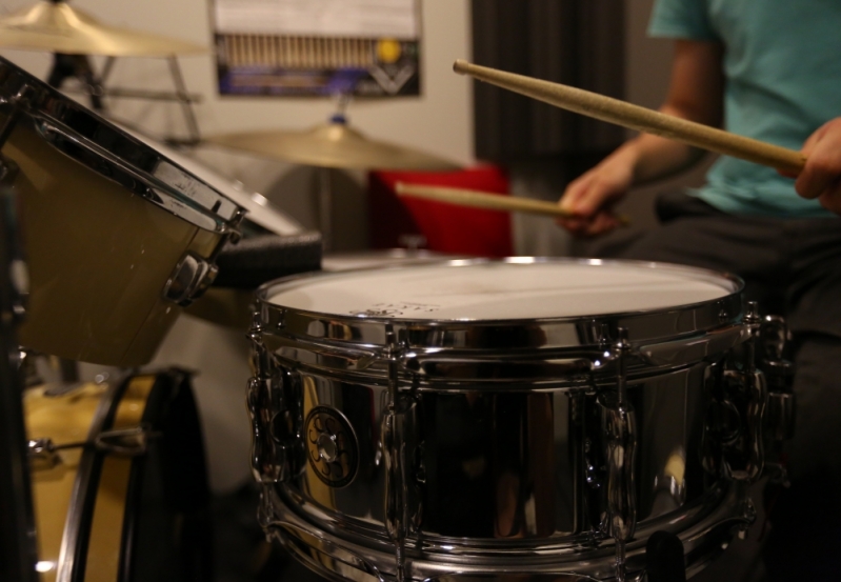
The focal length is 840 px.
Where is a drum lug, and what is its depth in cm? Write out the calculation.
Location: (740, 414)
Opposite edges: (734, 479), (753, 302)
Size in the image = √((753 - 734)² + (479 - 302)²) = 178 px
Real size ≈ 14.4 cm
Depth = focal length × real size / size in the image = 840 × 14.4 / 178 = 68.0 cm
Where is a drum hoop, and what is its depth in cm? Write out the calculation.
Location: (580, 324)
Opposite edges: (260, 316), (740, 307)
Size in the image = √((740 - 260)² + (316 - 307)²) = 480 px
Real size ≈ 34.9 cm
Depth = focal length × real size / size in the image = 840 × 34.9 / 480 = 61.1 cm
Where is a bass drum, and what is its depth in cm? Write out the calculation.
Location: (119, 481)
Opposite edges: (96, 384), (144, 580)
Size in the image = √((144 - 96)² + (580 - 384)²) = 202 px
Real size ≈ 19.2 cm
Depth = focal length × real size / size in the image = 840 × 19.2 / 202 = 79.8 cm
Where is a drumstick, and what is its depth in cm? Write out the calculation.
Location: (639, 117)
Opposite edges: (453, 66), (800, 164)
Size in the image = √((800 - 453)² + (164 - 66)²) = 361 px
Real size ≈ 28.0 cm
Depth = focal length × real size / size in the image = 840 × 28.0 / 361 = 65.2 cm
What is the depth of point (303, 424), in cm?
68.0
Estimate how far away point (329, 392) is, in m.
0.648
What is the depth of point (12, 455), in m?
0.445
